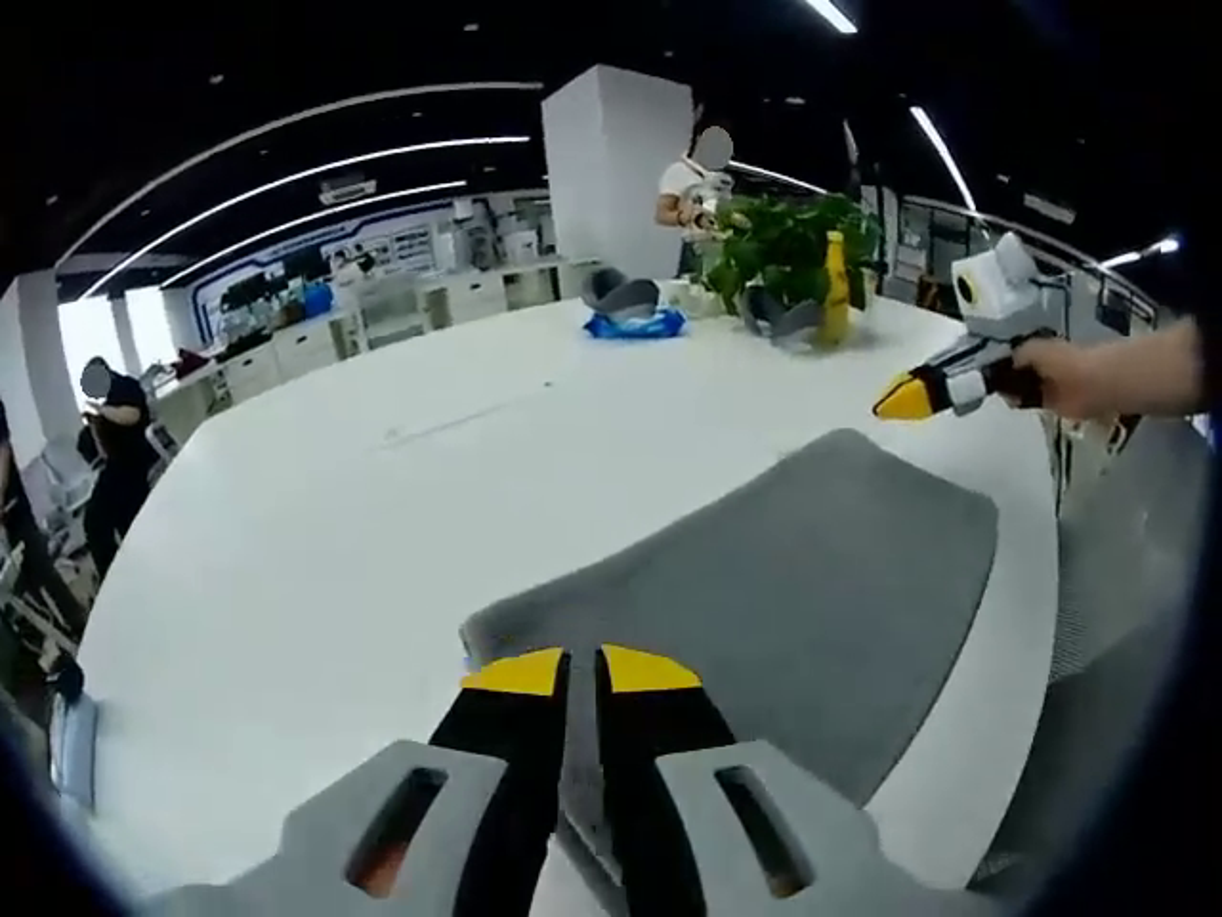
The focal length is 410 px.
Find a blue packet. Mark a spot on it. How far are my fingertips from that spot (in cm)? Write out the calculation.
Where the fingertips would meet: at (588, 620), depth ~ 12.4 cm
Blue packet: at (663, 323), depth ~ 66.7 cm
Ahead = object depth - fingertip depth = 66.7 - 12.4 = 54.3 cm
Right of the fingertips ~ 11.9 cm
Down from the fingertips ~ -29.5 cm
Straight-line distance = sqrt(ahead**2 + right**2 + down**2) = sqrt(54.3**2 + 11.9**2 + (-29.5)**2) = 62.9 cm
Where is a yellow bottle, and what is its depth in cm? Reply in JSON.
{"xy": [833, 329], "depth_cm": 61.3}
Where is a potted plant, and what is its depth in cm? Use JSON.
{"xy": [770, 277], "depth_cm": 61.7}
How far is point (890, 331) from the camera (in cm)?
74.9
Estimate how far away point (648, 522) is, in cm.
27.0
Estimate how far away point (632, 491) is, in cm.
30.1
